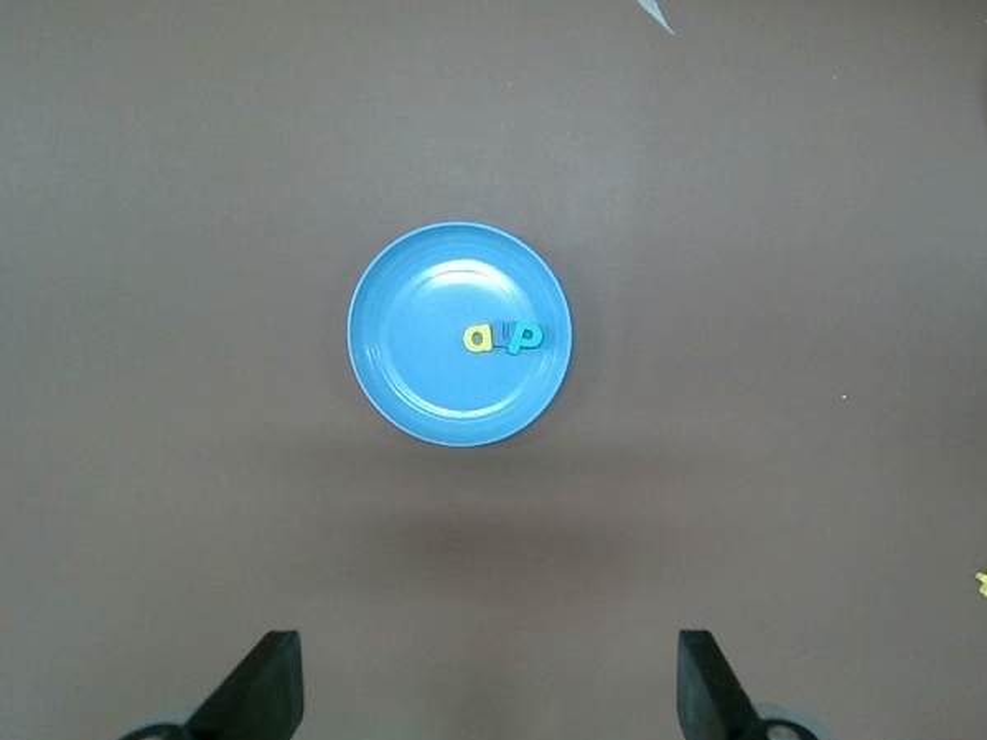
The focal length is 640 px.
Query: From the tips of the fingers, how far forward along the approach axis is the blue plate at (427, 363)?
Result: roughly 42.5 centimetres
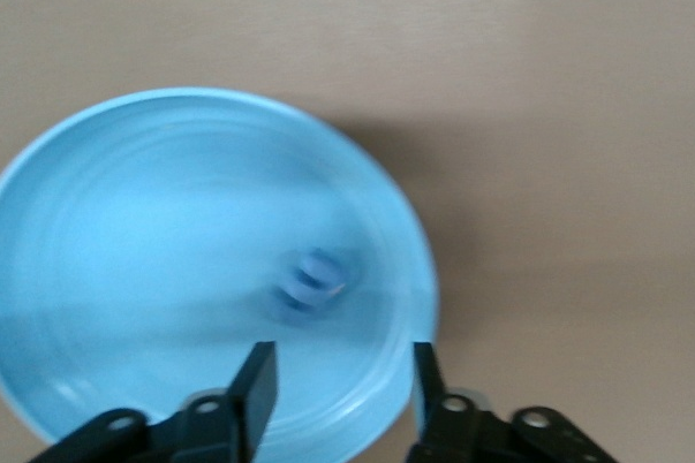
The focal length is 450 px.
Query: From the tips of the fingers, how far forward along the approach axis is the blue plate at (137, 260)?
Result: roughly 4.3 centimetres
